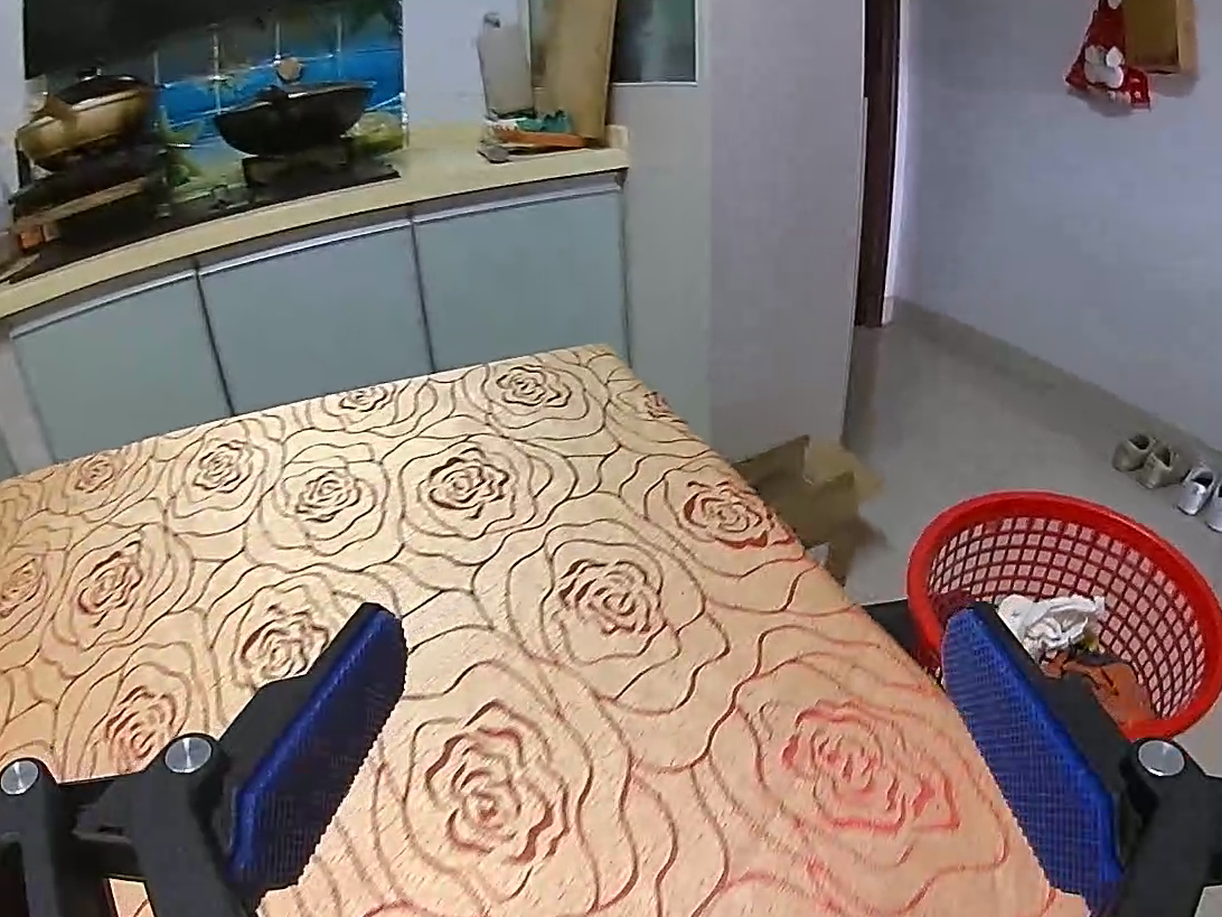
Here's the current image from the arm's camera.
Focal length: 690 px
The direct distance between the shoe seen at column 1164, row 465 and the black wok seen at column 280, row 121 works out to 217.8 centimeters.
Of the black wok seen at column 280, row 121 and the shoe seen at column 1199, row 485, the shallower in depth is the black wok.
